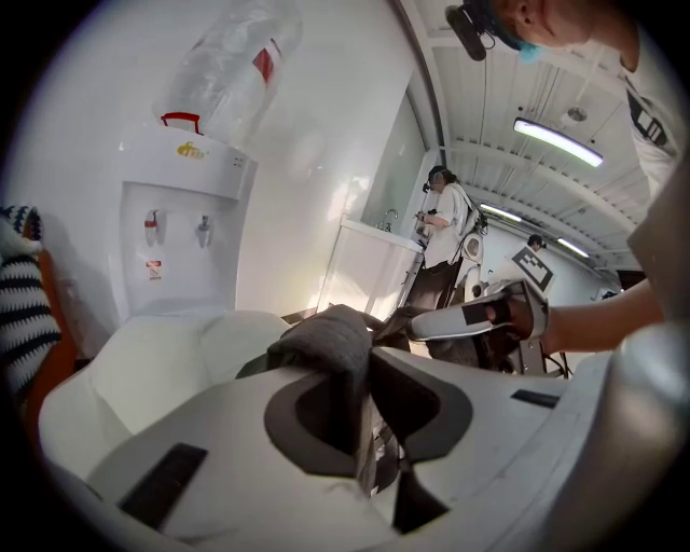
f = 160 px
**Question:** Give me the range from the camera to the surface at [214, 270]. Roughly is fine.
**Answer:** 31 centimeters.

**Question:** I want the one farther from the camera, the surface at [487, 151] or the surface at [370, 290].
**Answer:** The surface at [487, 151].

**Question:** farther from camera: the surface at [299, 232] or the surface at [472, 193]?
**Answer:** The surface at [472, 193].

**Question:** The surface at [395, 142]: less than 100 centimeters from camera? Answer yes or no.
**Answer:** No.

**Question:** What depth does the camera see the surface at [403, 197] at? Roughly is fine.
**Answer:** 228 centimeters.

